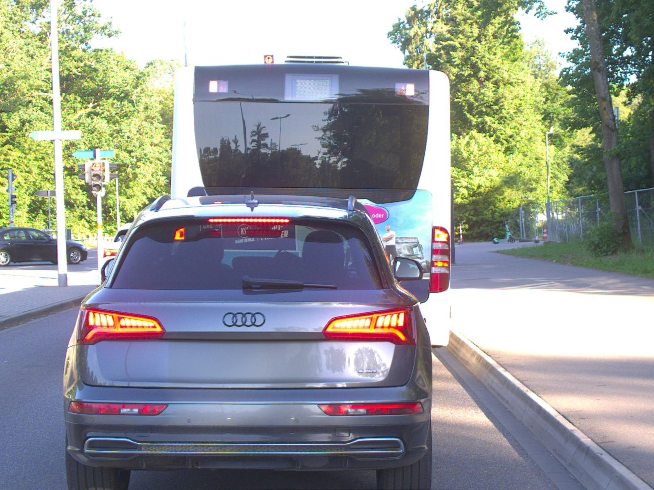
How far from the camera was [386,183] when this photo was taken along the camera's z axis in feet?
40.3

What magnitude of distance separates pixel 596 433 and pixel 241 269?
326cm

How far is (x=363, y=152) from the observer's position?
40.5 ft

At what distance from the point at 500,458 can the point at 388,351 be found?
8.47 ft

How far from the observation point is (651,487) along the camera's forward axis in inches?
282

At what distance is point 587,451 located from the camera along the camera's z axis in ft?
27.6

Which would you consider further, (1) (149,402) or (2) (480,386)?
(2) (480,386)

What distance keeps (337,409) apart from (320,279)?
0.64 meters

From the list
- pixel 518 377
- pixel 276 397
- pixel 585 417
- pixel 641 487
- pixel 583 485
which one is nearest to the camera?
pixel 276 397

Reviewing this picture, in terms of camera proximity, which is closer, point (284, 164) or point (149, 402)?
point (149, 402)

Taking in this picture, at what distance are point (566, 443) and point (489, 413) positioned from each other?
6.71ft

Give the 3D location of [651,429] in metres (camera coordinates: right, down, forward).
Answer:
(2.07, 1.17, 8.94)

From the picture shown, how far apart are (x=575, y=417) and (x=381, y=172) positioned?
347 centimetres

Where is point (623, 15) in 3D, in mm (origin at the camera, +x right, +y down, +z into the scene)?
(9341, -7181, 44078)

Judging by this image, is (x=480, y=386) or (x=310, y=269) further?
(x=480, y=386)

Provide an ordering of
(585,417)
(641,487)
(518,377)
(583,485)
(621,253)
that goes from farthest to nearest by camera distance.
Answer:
(621,253) > (518,377) > (585,417) > (583,485) > (641,487)

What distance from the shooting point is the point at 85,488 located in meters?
7.10

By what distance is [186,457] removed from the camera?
6514 millimetres

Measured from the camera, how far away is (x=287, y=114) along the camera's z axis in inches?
488

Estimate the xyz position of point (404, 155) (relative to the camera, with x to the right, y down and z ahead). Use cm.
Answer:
(67, -78, 1223)

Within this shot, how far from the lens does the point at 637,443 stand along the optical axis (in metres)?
8.33

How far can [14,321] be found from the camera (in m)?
20.0

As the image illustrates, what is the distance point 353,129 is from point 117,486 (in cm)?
586
